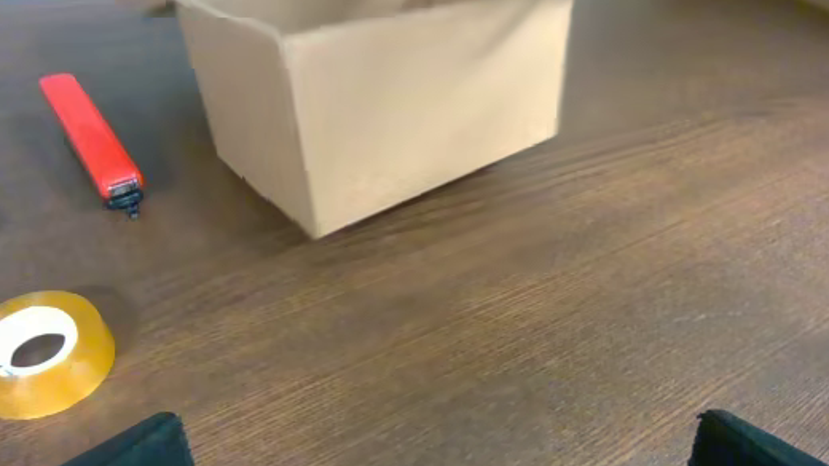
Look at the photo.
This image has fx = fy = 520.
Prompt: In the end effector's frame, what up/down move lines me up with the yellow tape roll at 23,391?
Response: Move the gripper 0.069 m down.

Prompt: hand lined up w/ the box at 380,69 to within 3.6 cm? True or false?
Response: false

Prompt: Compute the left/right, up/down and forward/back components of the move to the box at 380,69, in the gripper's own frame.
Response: Move the gripper 0.033 m left, 0.042 m up and 0.198 m forward.

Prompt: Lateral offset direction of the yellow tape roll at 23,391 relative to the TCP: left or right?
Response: It's left for the yellow tape roll at 23,391.

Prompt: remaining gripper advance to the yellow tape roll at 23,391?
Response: Roughly 0.091 m.

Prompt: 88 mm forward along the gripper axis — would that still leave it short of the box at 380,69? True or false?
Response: true

